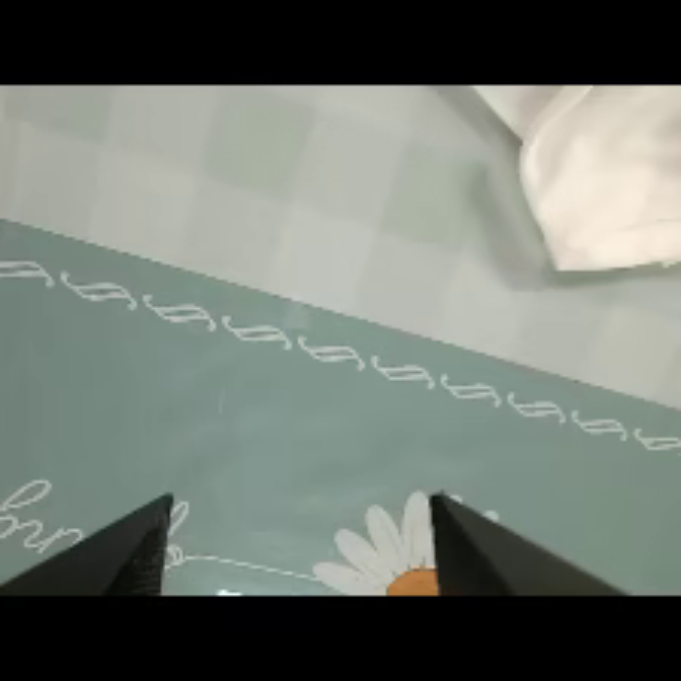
more distant of the surface at column 542, row 521 / the surface at column 183, row 229 = The surface at column 542, row 521
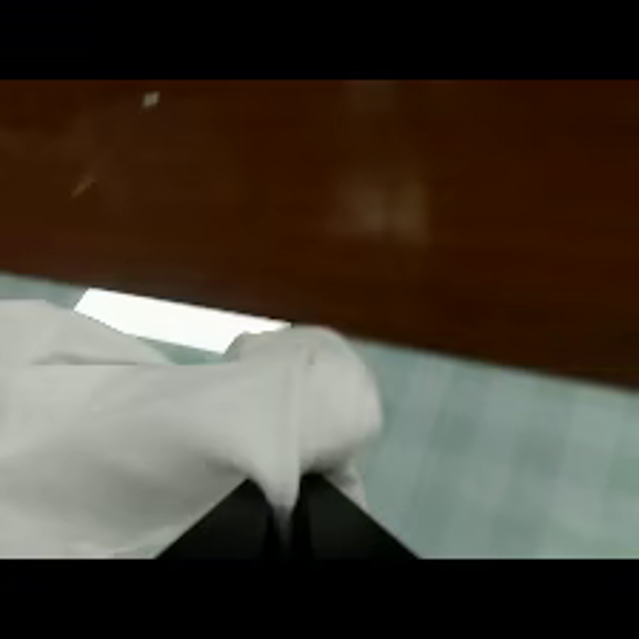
more distant of the surface at column 335, row 520 / the surface at column 457, row 500 = The surface at column 457, row 500
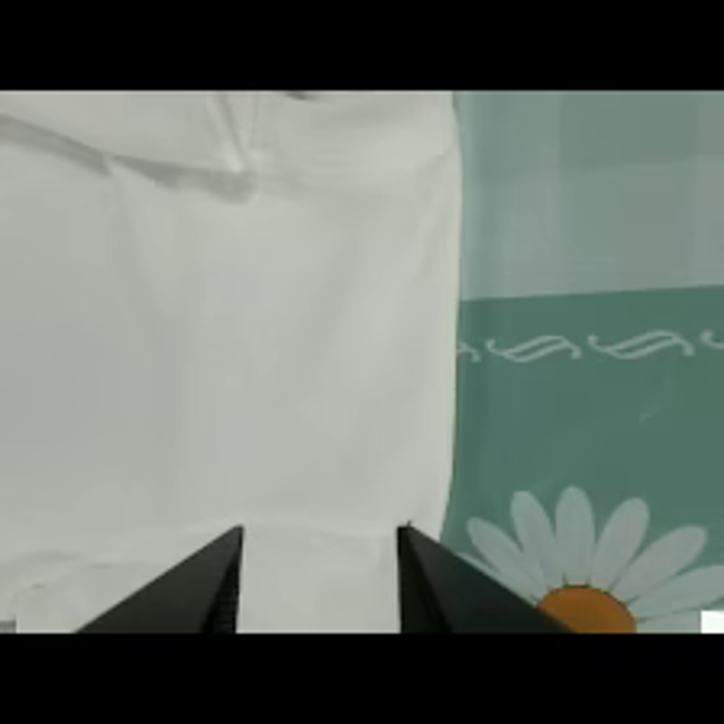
more distant of the surface at column 470, row 486 / the surface at column 101, row 541 = The surface at column 101, row 541
